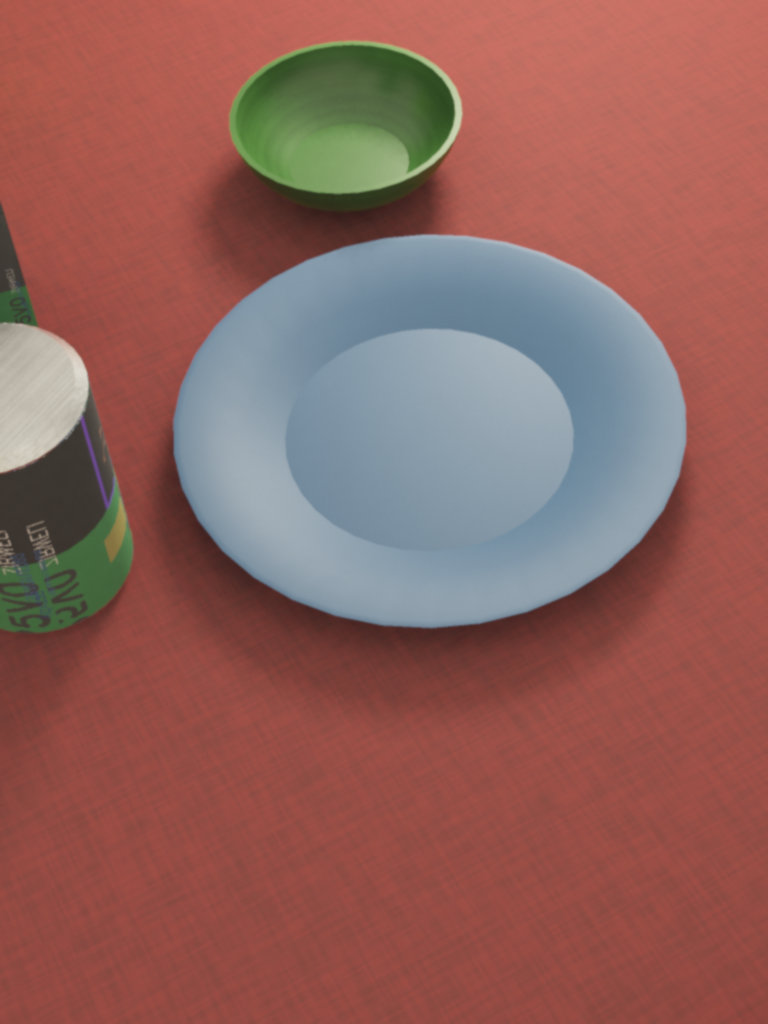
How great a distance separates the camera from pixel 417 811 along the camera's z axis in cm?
61.6

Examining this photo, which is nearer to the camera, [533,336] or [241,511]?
[241,511]

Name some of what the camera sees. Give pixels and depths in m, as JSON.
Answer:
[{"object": "bowl", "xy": [346, 124], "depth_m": 0.847}]

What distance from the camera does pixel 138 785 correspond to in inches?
24.72

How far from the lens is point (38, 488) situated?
1.969 feet

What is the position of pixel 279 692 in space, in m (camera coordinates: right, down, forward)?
(-0.041, 0.071, 0.650)

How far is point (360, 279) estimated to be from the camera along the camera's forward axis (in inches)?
30.15

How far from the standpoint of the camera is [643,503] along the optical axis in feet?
2.223

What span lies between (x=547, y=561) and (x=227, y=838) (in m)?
0.168

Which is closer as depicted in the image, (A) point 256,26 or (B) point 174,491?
(B) point 174,491

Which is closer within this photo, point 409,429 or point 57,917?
point 57,917

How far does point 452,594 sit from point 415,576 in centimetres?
1.9

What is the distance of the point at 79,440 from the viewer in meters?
0.605

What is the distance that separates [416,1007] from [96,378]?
327mm

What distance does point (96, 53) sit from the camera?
2.943 feet

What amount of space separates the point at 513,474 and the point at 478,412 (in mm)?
38

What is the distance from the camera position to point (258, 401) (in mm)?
729

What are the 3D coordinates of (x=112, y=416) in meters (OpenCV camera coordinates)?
(-0.121, -0.042, 0.740)
